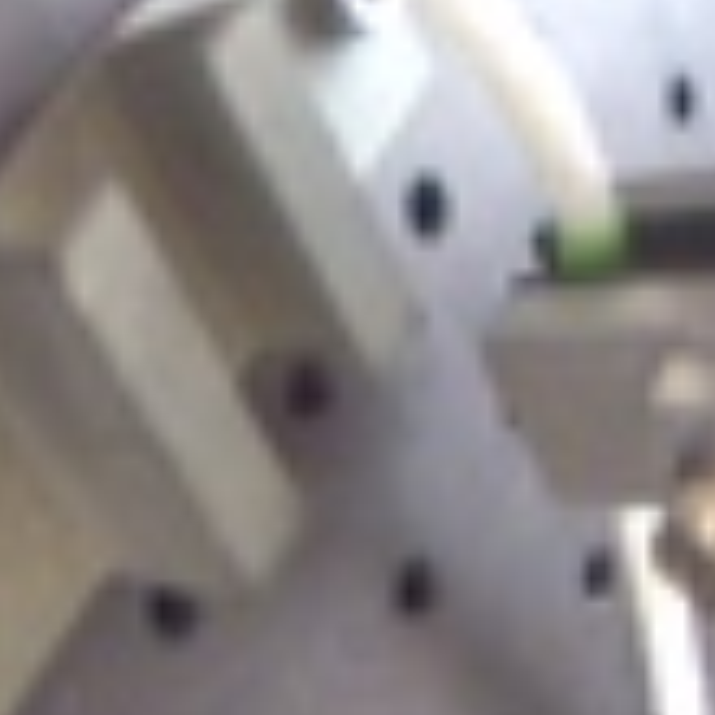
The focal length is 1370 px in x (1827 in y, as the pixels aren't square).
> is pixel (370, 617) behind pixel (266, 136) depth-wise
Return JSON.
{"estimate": true}
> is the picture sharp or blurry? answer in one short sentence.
it's very blurry and looks low resolution.
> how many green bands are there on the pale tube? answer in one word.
one
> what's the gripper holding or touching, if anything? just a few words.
nothing that can be made out
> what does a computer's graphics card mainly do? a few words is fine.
renders images for the display
